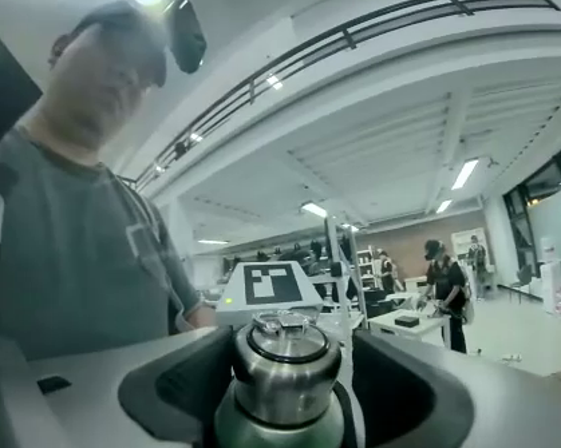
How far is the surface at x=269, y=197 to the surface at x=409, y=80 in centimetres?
290 cm
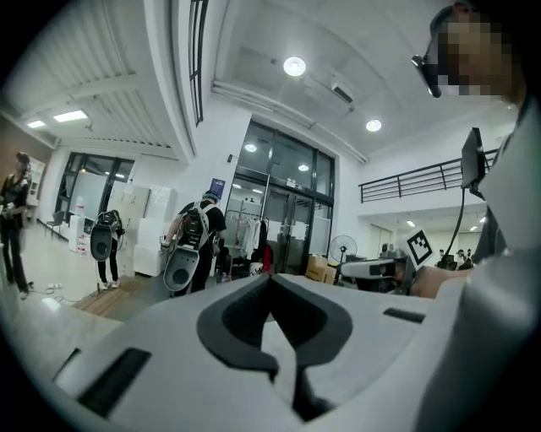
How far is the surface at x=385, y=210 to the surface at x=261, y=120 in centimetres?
522 cm
